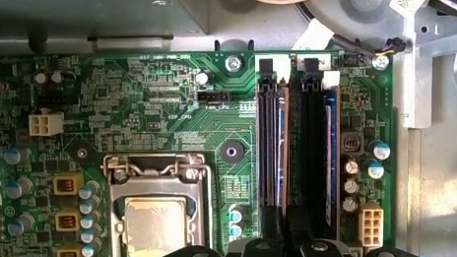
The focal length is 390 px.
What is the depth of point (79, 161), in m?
0.194
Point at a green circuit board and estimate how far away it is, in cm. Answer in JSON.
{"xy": [122, 104], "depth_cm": 19.2}
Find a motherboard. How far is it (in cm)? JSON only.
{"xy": [86, 166], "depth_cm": 19.4}
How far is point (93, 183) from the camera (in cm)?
19.3
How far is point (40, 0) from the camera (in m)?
0.118
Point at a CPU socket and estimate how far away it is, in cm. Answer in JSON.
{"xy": [160, 191], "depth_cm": 19.1}
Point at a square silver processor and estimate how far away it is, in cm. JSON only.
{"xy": [156, 233], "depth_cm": 19.2}
